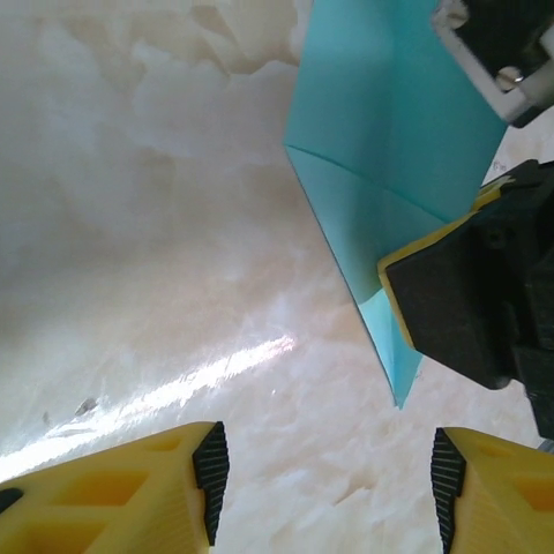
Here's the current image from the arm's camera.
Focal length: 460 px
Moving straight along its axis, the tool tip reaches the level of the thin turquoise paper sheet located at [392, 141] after 5.2 inches.
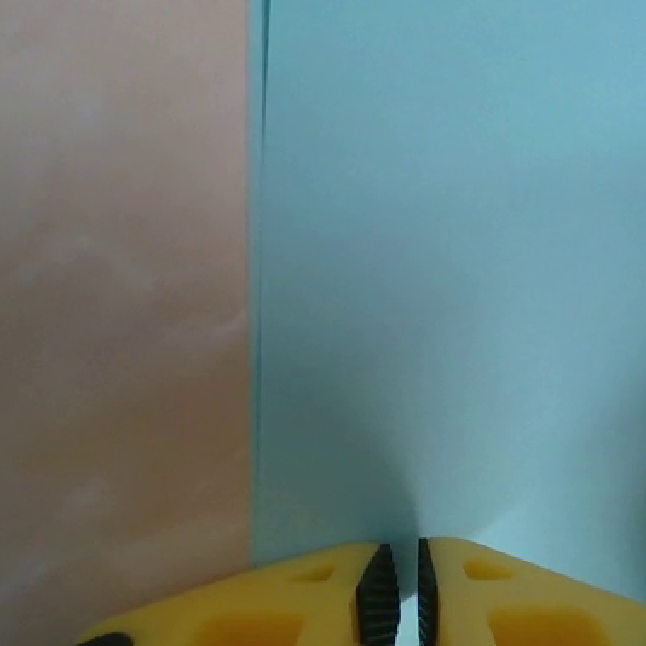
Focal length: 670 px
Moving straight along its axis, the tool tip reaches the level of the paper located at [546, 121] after 0.8 inches.
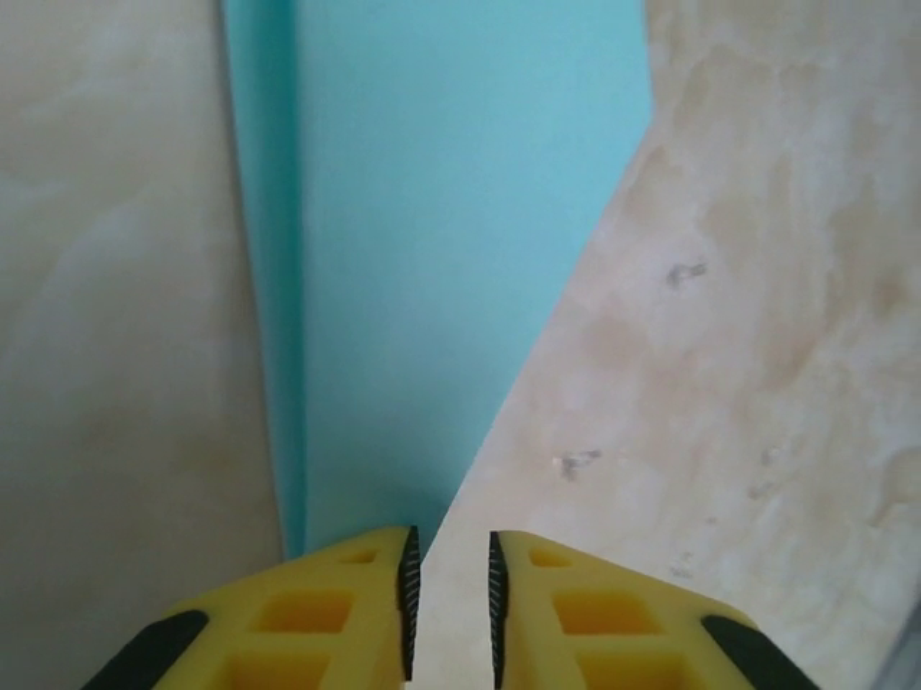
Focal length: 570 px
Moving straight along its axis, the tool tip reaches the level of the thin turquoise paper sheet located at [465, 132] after 1.3 inches.
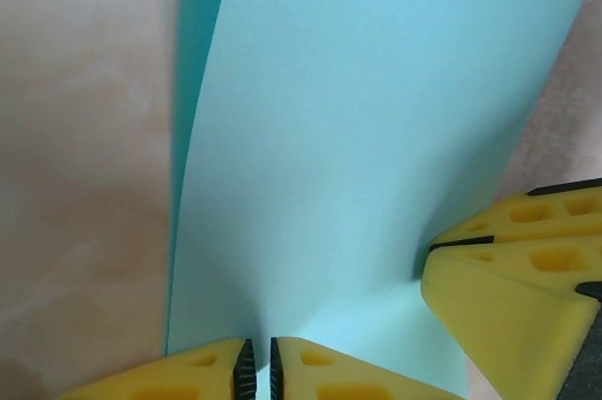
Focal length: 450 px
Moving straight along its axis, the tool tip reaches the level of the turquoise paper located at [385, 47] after 1.0 inches.
